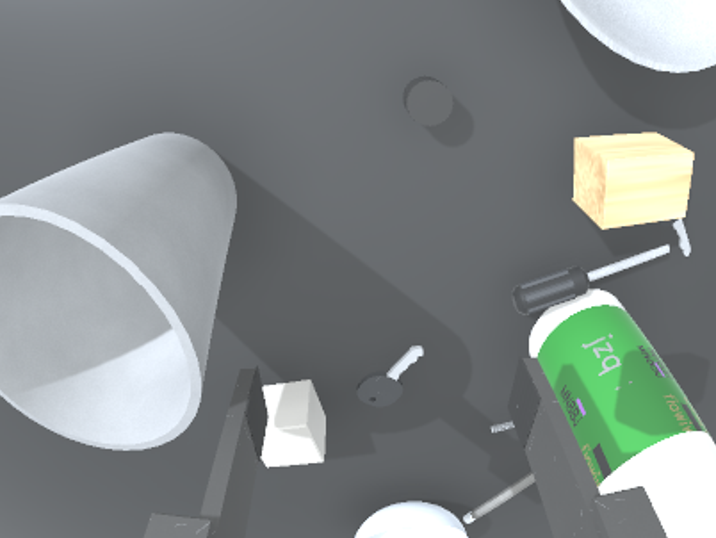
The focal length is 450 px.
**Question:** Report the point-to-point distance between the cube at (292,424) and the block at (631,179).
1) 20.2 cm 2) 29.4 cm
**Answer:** 1)

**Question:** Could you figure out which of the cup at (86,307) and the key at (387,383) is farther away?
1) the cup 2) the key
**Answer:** 2)

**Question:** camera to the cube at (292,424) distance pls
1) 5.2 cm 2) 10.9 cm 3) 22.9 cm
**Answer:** 3)

